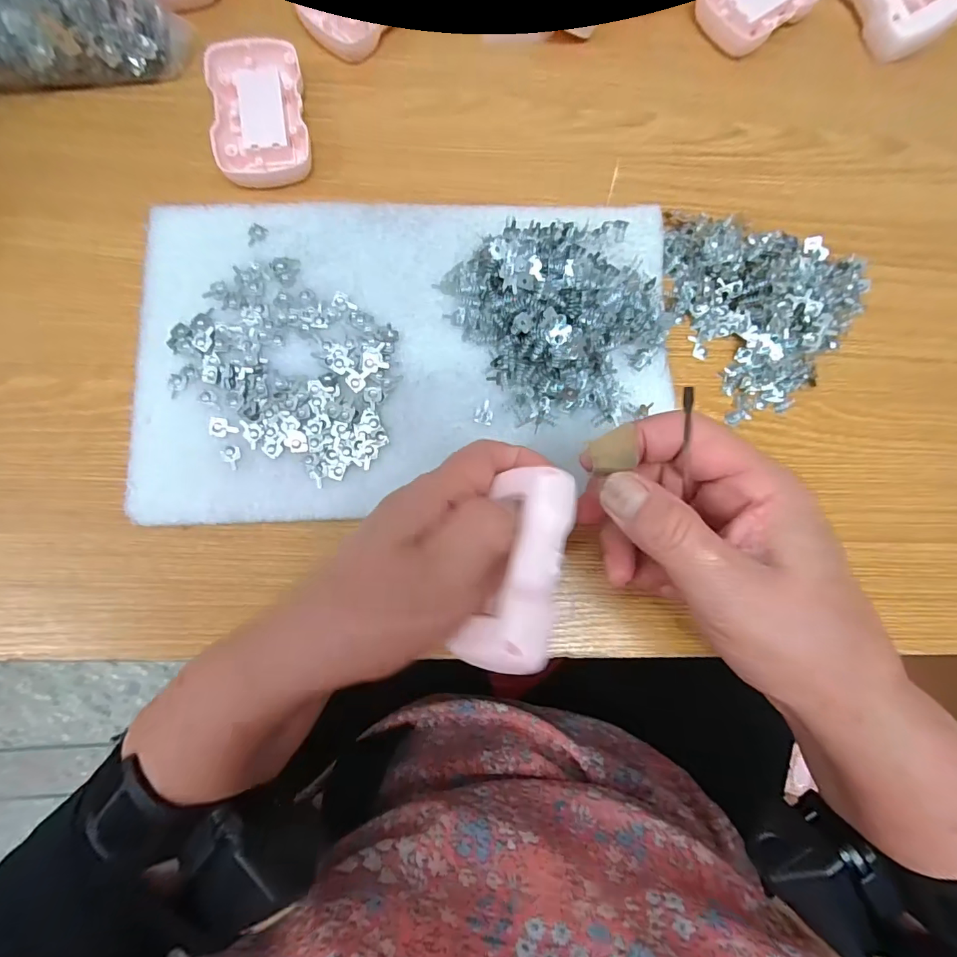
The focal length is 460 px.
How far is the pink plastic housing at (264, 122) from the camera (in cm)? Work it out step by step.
Endpoints: (248, 38), (265, 189)
True span: about 9.2 cm
Span in pixels = sqrt((265 - 248)^2 + (189 - 38)^2) = 152 px
Distance = focal length * true span / span in pixels = 460 * 9.2 / 152 = 27.8 cm
